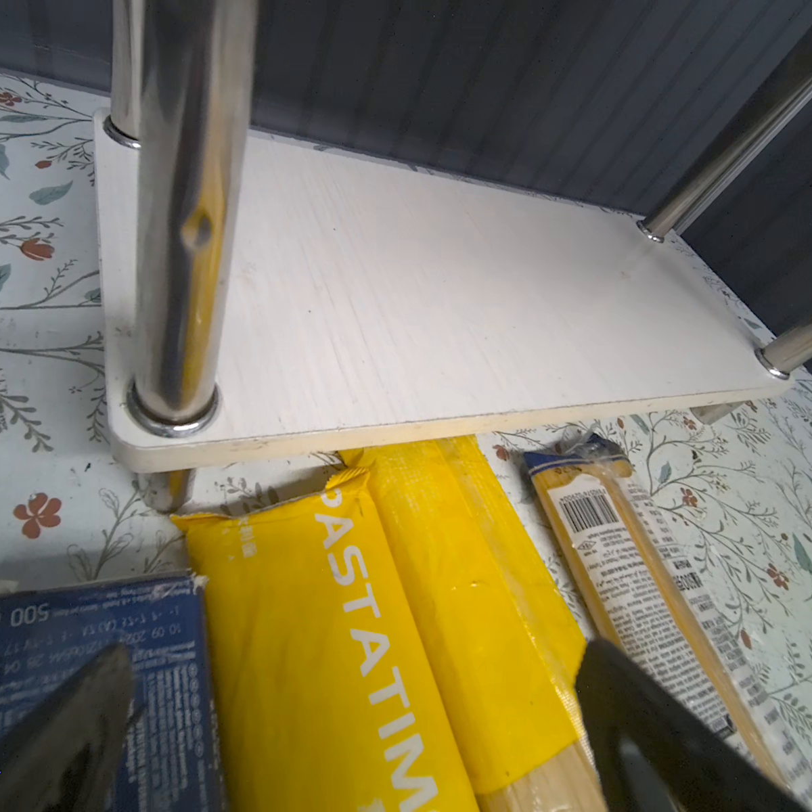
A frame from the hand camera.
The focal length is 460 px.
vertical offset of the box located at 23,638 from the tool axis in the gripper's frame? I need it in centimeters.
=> down by 2.8
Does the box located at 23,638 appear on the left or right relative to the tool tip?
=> left
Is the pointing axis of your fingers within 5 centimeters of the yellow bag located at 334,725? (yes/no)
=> No
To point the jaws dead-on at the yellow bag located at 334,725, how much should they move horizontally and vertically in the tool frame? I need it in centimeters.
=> left by 0.7 / down by 7.1
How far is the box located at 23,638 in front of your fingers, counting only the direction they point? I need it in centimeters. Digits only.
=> 2.7
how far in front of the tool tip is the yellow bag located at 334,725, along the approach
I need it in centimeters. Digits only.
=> 2.9
